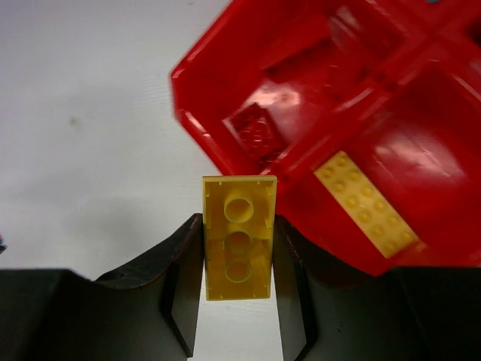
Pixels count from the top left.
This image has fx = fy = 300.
Turned a quarter turn counterclockwise, would the red lego at (258, 131) sit above the long yellow lego at (366, 214) in the picture?
Answer:
no
From the camera's view, which way should the long yellow lego at (366, 214) not be slid if it is meant to get closer to the red lego at (258, 131) sideways: right or left?
Answer:
right
If rows were numbered upward starting from the bottom edge, which of the red lego at (258, 131) or the long yellow lego at (366, 214) would be in a lower-numbered row?
Answer:
the long yellow lego
